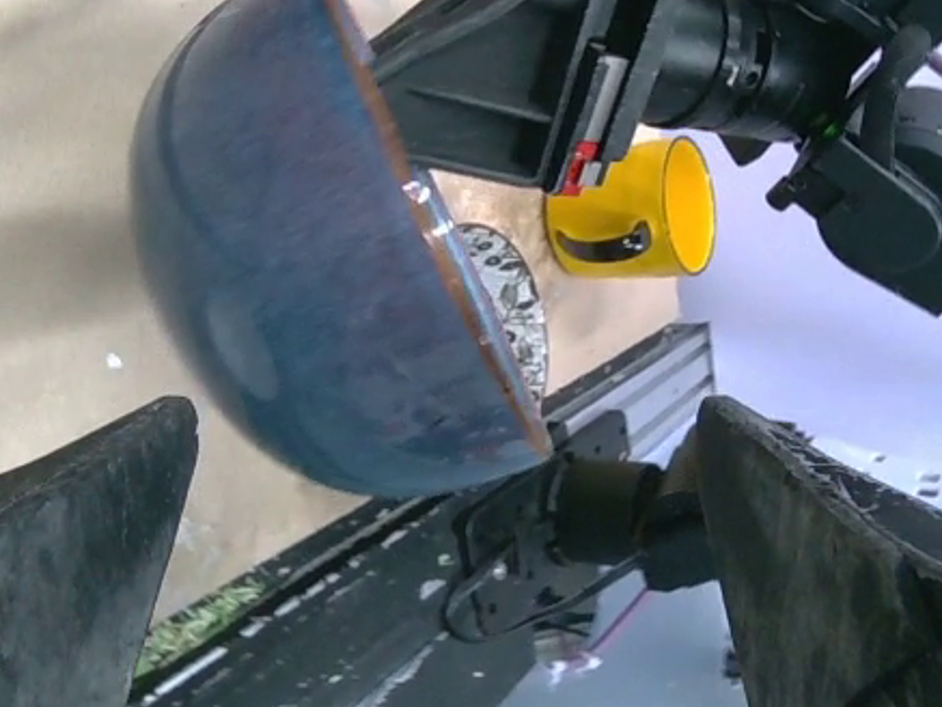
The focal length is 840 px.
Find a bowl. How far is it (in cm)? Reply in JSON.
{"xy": [309, 268], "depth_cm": 15.4}
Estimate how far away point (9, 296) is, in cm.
26.3
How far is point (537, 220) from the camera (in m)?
0.539
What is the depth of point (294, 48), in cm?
15.8
